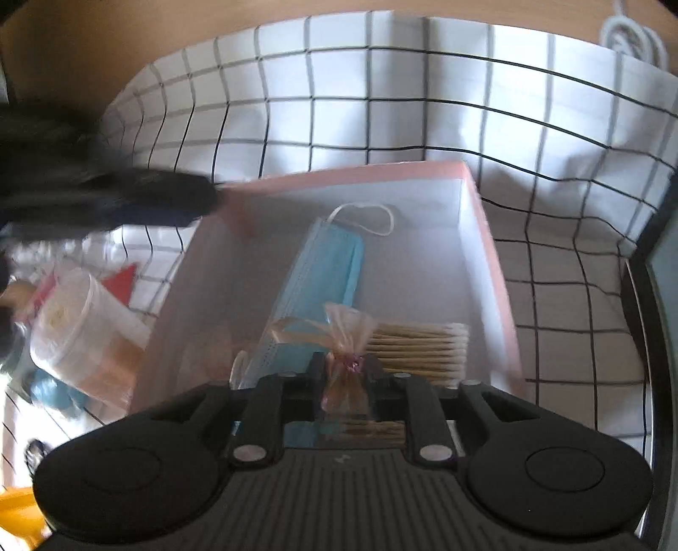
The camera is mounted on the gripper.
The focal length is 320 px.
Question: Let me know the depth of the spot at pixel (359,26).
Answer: 156 mm

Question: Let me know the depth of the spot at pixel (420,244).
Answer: 239 mm

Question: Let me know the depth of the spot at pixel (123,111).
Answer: 266 mm

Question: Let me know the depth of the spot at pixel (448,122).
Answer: 203 mm

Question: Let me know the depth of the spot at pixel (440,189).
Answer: 211 mm

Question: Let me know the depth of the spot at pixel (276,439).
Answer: 61 mm

